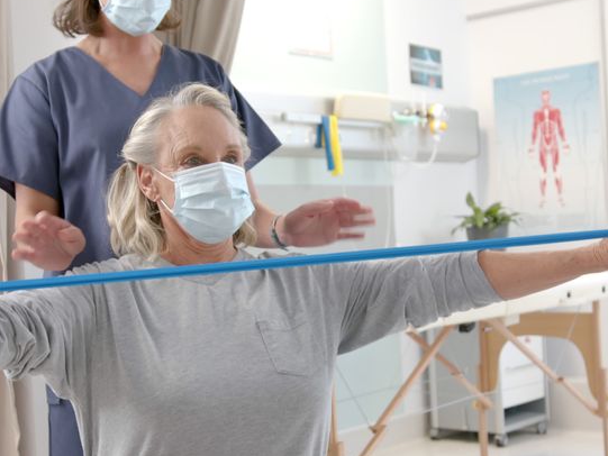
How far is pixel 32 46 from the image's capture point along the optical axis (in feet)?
9.88

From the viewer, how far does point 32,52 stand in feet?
9.88

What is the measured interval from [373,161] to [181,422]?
293cm

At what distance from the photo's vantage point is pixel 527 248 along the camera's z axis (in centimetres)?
403

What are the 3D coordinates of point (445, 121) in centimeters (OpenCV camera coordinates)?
(64, -48, 444)

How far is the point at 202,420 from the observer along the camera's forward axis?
1333mm

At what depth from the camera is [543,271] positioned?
1.42 m

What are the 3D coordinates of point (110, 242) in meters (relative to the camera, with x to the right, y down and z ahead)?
(-0.33, 0.02, 1.69)

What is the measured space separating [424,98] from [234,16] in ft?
6.09

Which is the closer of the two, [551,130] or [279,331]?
[279,331]

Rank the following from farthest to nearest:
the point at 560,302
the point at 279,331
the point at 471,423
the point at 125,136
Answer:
the point at 471,423
the point at 560,302
the point at 125,136
the point at 279,331

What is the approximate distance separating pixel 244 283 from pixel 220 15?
1518mm

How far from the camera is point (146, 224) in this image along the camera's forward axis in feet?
5.11

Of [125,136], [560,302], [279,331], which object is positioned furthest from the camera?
[560,302]

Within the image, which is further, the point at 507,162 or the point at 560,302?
the point at 507,162

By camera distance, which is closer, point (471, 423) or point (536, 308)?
point (536, 308)

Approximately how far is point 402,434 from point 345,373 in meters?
0.67

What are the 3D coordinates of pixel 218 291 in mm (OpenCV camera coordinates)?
(-125, 93, 1437)

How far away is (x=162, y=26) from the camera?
198 centimetres

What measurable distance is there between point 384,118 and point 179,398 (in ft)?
9.40

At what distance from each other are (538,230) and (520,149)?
0.40 metres

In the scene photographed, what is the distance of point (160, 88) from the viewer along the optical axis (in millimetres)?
1834

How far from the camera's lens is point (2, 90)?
7.79 ft
